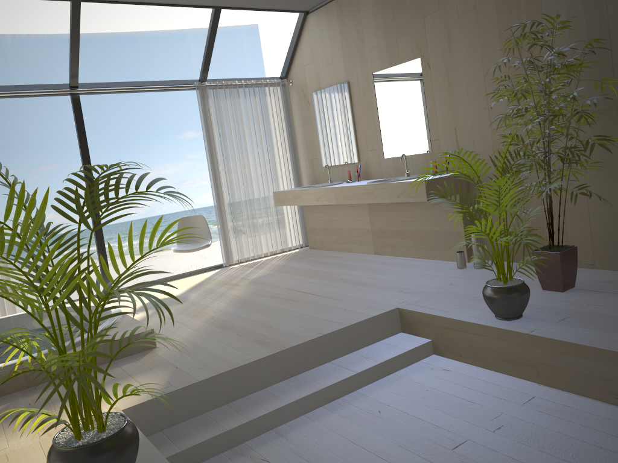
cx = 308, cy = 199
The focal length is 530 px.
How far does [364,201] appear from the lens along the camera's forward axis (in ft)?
16.3

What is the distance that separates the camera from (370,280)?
14.7 feet

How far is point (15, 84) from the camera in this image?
14.1m

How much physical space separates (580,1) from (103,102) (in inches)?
546

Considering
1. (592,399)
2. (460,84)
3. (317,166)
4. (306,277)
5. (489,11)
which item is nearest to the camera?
(592,399)

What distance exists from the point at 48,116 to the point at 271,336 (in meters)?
13.4

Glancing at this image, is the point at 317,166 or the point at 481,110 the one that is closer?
the point at 481,110

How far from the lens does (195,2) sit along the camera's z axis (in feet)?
17.1

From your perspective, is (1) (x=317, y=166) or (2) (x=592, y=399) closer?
(2) (x=592, y=399)

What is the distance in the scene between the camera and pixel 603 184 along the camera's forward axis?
3682 millimetres

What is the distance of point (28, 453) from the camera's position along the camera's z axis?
2.25 metres

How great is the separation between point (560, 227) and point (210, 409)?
2817mm

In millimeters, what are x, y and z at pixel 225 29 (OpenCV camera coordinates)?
(-2541, -5180, 16239)

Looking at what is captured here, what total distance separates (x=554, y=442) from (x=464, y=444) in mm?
365

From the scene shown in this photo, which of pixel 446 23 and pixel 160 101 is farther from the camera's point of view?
pixel 160 101

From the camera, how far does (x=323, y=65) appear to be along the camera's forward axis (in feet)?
19.7

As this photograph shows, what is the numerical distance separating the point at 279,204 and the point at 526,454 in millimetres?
4332

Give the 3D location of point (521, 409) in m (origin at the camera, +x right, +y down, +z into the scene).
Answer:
(1.01, 1.00, 2.54)

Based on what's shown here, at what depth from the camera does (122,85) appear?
554 centimetres

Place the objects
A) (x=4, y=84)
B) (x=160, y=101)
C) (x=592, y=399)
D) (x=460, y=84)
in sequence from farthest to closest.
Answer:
(x=160, y=101)
(x=4, y=84)
(x=460, y=84)
(x=592, y=399)

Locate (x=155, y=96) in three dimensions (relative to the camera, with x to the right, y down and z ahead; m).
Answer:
(-4.50, -3.03, 15.65)

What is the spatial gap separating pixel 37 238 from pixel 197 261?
14922 millimetres

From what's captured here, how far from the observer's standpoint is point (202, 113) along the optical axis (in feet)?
19.4
